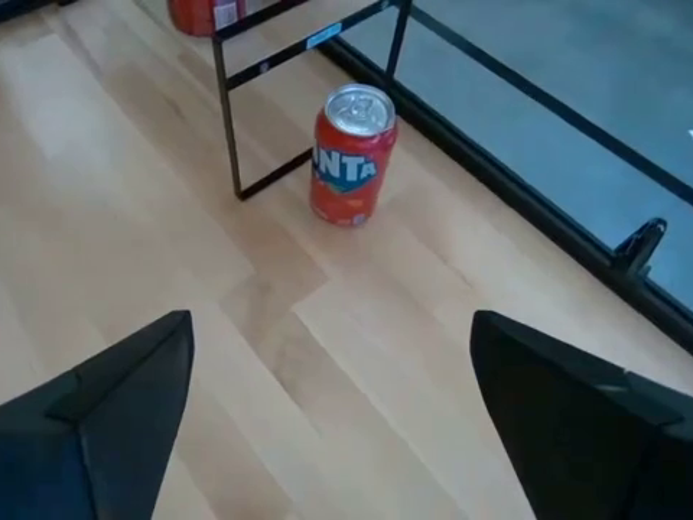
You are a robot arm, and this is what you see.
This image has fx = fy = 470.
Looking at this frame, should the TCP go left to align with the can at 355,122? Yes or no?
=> No
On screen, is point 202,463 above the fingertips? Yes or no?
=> No
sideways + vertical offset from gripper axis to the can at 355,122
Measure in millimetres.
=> right by 37, up by 29
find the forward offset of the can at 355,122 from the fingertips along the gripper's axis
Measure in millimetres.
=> 273
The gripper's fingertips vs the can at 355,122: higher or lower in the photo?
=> Lower
